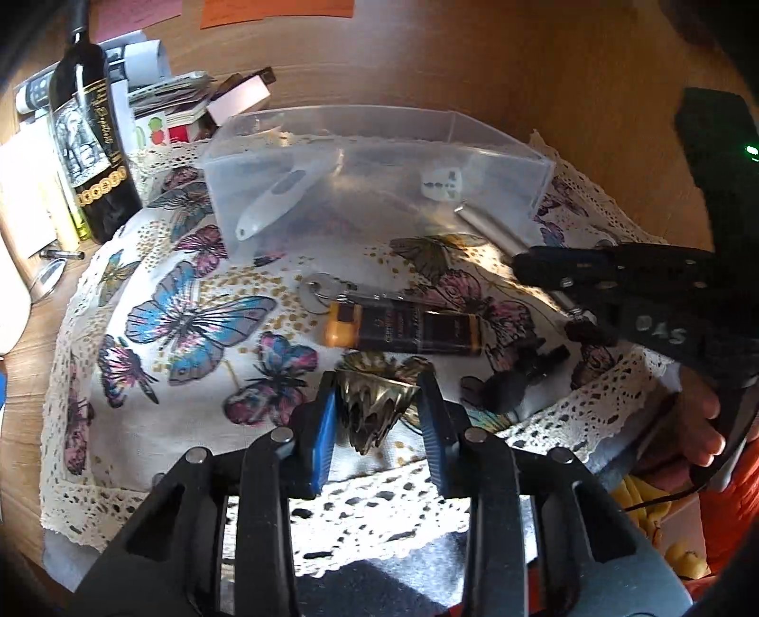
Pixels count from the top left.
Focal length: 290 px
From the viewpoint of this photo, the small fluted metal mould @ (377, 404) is 10.4 cm away.
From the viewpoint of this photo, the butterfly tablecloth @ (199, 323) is 14.0 cm away.
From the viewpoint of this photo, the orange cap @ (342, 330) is 13.7 cm away.
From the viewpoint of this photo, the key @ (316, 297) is 16.1 cm away.
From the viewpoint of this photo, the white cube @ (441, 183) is 17.9 cm away.
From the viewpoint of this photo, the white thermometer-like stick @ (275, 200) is 15.4 cm away.
